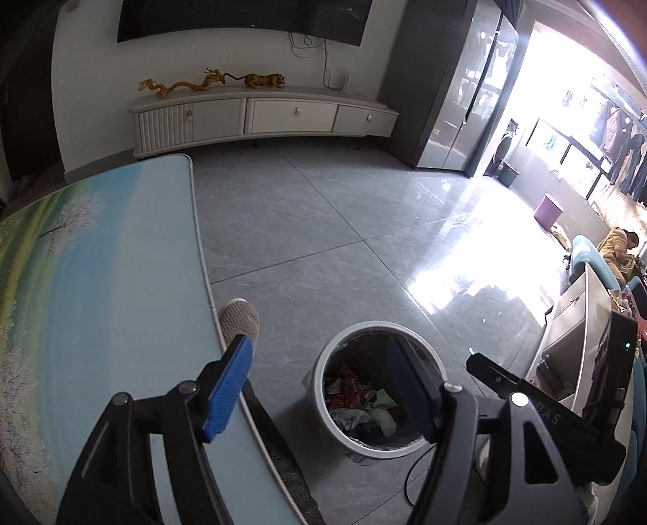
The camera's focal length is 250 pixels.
Is the spot at x=212, y=405 farther from the camera than the spot at x=197, y=148? Answer yes or no.
Answer:
no
Give me the depth of the spot at x=134, y=232. Reply in plain English.
Answer:
Looking through the camera, the spot at x=134, y=232 is about 0.213 meters away.
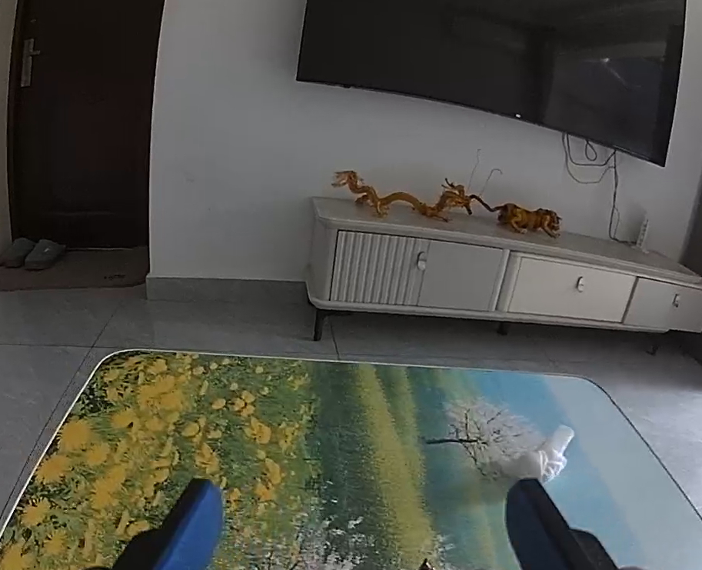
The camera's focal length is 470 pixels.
Is the spot at x=198, y=288 farther from the camera than the spot at x=468, y=415? Answer yes or no.
Answer:
yes
Give me the depth of the spot at x=498, y=432. Reply in plain English.
Answer:
Looking through the camera, the spot at x=498, y=432 is about 0.420 meters away.
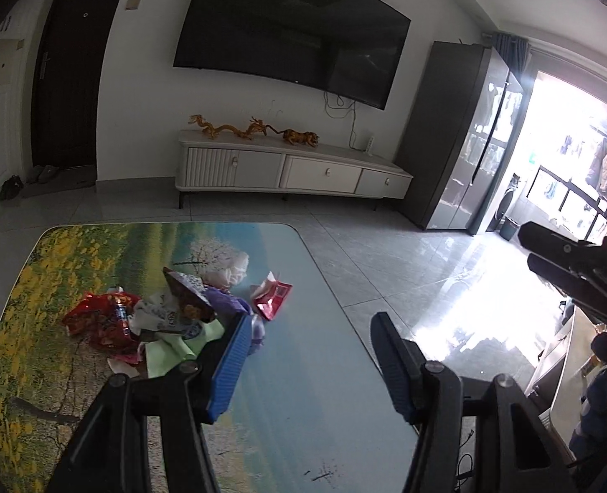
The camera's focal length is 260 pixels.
Is the spot at x=306, y=202 farther from the camera than the spot at x=265, y=41? Answer yes or no.
Answer:
yes
Give me the depth of the spot at x=329, y=373. Reply in plain English.
Answer:
Looking through the camera, the spot at x=329, y=373 is about 0.299 meters away.
